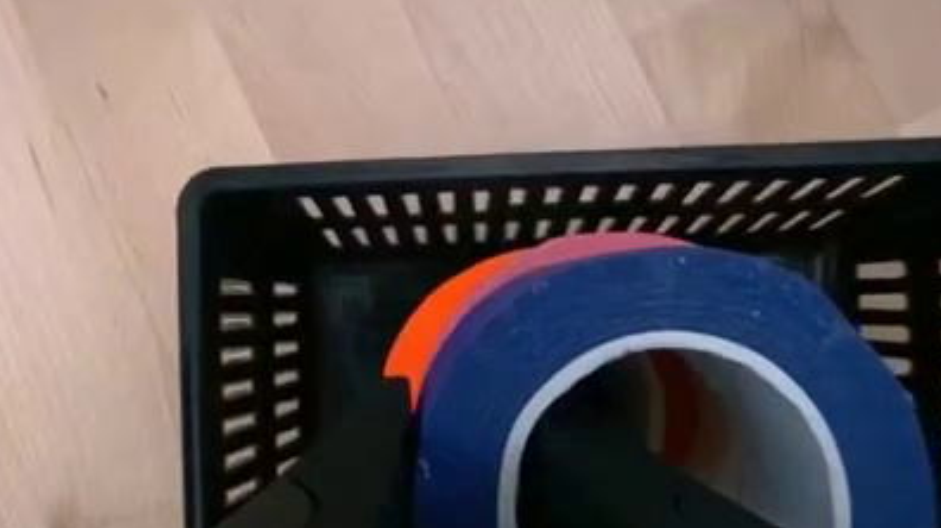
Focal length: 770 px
Operator: From which side should air be blown at the blue tape roll at (697, 298) to move it toward the photo's middle, left or right?
Robot: right
Operator: Pushing it toward the image centre, which direction does the blue tape roll at (697, 298) go: left or right?
Robot: left
Operator: Would swinging the camera right bring the black basket at (918, 222) closer to the middle of the image?
Robot: yes
